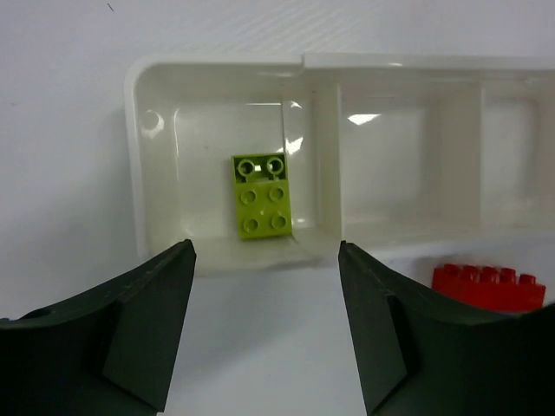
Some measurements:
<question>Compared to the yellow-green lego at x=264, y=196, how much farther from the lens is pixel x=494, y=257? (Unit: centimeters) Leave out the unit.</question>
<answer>5.6</answer>
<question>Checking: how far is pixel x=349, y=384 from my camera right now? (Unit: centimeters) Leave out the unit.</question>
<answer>23.9</answer>
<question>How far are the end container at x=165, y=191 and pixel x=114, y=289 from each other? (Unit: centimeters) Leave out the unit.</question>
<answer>9.6</answer>
